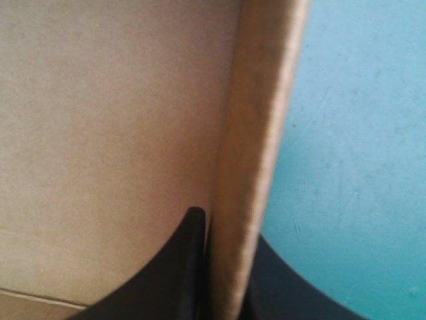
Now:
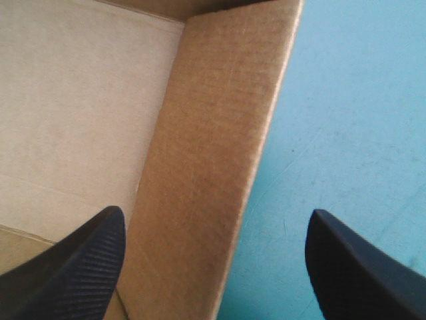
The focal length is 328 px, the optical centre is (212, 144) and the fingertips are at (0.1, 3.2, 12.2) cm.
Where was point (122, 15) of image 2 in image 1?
out of view
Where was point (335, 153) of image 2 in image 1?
[354, 121]
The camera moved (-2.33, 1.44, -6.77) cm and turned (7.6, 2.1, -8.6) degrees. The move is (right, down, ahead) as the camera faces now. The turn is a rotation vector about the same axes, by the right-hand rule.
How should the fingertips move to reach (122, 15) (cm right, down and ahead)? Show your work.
Match in image 1: out of view, so can't triangulate
Estimated depth: about 24.1 cm
Right of the camera = (x - centre x) * depth / focal length = (122 - 212) * 24.1 / 328 = -6.6 cm
Down from the camera = (y - centre y) * depth / focal length = (15 - 144) * 24.1 / 328 = -9.5 cm
From the fingertips = (right, down, depth) - fingertips = (-6.6, -9.5, 24.1) - (0.1, 3.2, 12.2) = (-6.7, -12.7, 11.9) cm
Between the fingers? no
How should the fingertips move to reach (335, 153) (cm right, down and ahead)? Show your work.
Match in image 1: (354, 121)
Lens distortion: small
Without the rotation = (354, 121) rotated by (-7.6, -2.1, 8.6) degrees = (339, 185)
Disparity in y = 185 - 153 = 32 px
Pixels from centre = 185 - 144 = 41 px
Depth = (focal length * move down - pixels from centre * move ahead) / disparity = (328 * 1.44 - 41 * (-6.77)) / 32 = (472.32 - (-277.57)) / 32 = 749.89 / 32 = 23.4 cm
Right of the camera = (x - centre x) * depth / focal length = (335 - 212) * 23.4 / 328 = 8.8 cm
Down from the camera = (y - centre y) * depth / focal length = (153 - 144) * 23.4 / 328 = 0.6 cm
From the fingertips = (right, down, depth) - fingertips = (8.8, 0.6, 23.4) - (0.1, 3.2, 12.2) = (8.7, -2.6, 11.2) cm
Between the fingers? no
